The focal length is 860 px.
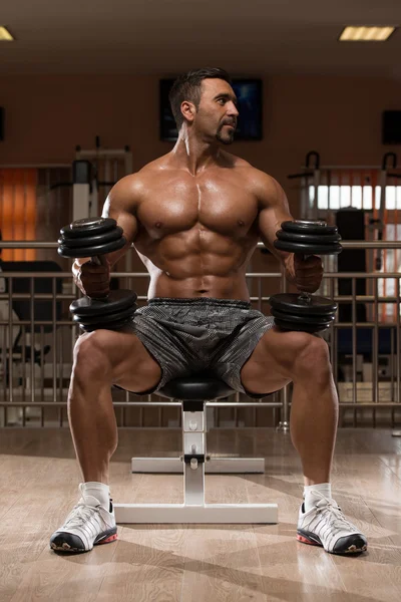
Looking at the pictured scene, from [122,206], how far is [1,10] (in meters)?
4.64

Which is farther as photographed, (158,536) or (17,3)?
(17,3)

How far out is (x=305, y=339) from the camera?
210 cm

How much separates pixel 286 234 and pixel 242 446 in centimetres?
183

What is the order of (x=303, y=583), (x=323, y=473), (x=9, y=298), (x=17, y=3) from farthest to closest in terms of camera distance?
(x=17, y=3) → (x=9, y=298) → (x=323, y=473) → (x=303, y=583)

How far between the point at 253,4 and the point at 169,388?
469 cm

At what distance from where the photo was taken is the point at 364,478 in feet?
9.91

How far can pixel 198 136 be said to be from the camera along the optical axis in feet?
8.20

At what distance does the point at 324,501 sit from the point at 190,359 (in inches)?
19.9

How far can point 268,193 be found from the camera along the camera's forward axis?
2.43 meters

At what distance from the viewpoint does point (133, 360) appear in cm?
217

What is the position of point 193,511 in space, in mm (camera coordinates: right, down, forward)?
(-17, 562, 2309)

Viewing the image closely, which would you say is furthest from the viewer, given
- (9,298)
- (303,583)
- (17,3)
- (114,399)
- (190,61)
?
(190,61)

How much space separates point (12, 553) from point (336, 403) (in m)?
0.85

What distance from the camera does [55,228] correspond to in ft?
28.2

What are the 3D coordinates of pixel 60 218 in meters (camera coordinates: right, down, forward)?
(-1.40, -0.83, 8.62)

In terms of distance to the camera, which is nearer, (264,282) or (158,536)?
(158,536)

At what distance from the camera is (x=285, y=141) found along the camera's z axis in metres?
8.57

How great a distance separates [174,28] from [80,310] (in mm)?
5323

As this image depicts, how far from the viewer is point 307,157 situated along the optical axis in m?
8.36

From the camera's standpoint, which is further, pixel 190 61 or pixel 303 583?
pixel 190 61

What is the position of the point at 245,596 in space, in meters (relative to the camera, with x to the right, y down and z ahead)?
(0.09, 0.58, 1.71)

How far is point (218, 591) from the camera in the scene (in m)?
1.74
